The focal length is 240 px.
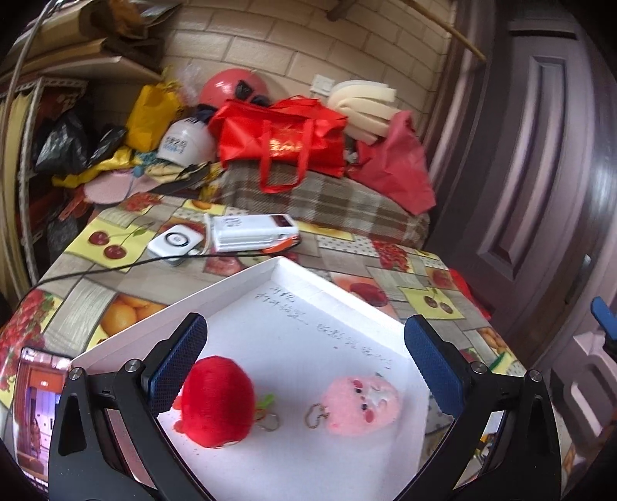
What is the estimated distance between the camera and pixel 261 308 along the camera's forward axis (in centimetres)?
28.5

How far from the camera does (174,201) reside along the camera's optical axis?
0.47 m

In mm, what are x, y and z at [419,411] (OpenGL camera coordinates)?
(109, -153, -170)

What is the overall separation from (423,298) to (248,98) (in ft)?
2.39

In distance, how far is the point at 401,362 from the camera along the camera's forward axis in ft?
0.89

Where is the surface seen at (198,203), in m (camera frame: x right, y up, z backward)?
(-0.244, 0.112, -0.493)

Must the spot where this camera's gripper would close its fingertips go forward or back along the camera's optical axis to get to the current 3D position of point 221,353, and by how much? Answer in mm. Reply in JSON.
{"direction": "forward", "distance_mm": 77}

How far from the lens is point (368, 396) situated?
0.17m

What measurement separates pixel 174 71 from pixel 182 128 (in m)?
0.23

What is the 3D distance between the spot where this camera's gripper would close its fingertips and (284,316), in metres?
0.16

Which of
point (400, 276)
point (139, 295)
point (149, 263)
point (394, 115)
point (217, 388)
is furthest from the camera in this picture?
point (394, 115)

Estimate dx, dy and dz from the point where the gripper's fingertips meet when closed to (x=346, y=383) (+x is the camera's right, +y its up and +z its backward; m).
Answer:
(0.035, -0.077, -0.047)

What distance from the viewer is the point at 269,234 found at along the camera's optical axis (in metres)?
0.40

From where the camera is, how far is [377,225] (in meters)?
0.75

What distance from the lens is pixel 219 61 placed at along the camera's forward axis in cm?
67.1

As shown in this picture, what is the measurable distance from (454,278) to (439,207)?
0.938 ft

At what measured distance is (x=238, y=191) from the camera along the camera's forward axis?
64.8cm

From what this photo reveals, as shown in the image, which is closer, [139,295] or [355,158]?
[139,295]

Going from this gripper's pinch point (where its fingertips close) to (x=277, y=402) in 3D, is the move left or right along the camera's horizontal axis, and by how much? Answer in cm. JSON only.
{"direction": "left", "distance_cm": 2.5}

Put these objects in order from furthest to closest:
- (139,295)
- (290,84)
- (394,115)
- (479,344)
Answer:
(290,84) → (394,115) → (479,344) → (139,295)

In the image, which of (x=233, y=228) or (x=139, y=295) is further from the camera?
(x=233, y=228)

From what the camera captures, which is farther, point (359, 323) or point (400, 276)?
point (400, 276)

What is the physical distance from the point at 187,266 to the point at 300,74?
2.914ft

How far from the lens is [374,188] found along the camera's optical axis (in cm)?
73.6

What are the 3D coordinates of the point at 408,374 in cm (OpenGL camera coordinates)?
(13.1, -15.5, -25.4)

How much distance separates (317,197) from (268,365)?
560mm

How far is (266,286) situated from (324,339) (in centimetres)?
11.0
